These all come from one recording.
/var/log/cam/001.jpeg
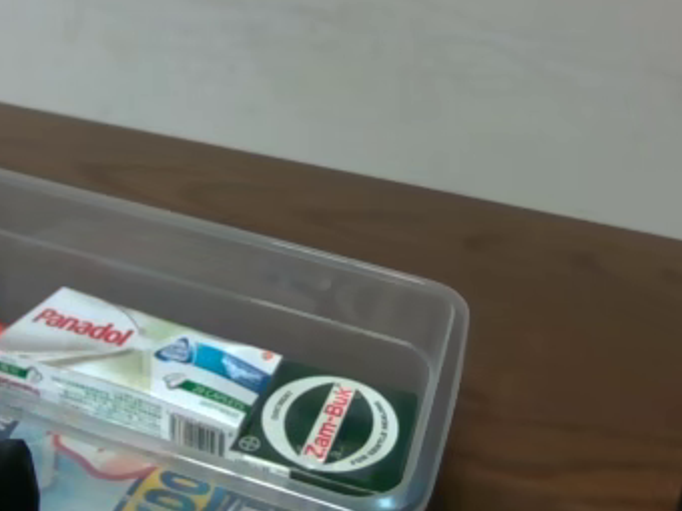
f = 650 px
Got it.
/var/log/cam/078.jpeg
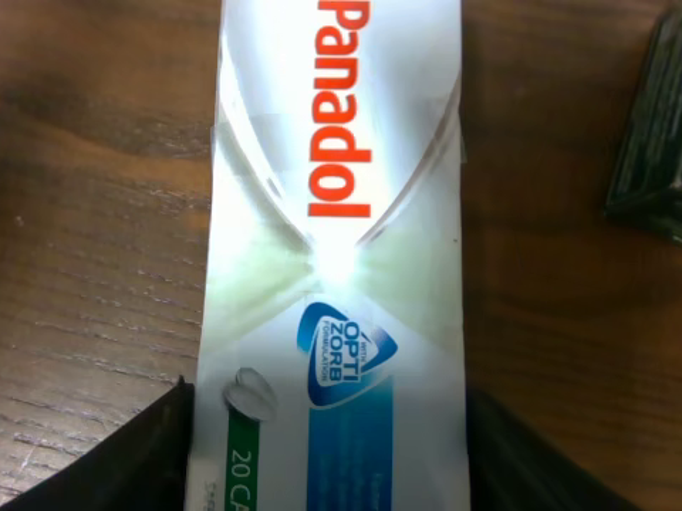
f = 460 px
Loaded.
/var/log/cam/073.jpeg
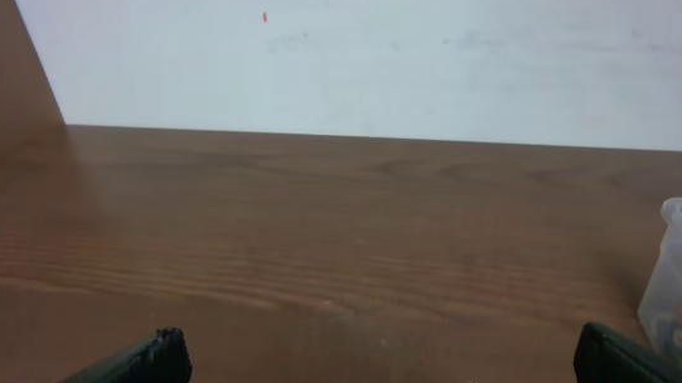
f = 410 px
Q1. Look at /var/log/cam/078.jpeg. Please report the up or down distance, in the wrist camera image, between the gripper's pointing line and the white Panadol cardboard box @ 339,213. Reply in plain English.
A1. Should be 4.2 centimetres up.

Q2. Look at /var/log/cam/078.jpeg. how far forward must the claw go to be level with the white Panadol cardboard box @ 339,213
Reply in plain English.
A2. 0.9 centimetres in the pointing direction.

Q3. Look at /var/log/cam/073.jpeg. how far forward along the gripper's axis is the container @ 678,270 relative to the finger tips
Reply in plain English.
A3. Around 14.8 centimetres forward.

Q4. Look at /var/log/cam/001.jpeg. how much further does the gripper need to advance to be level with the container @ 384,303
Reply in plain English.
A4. Around 18.6 centimetres to go.

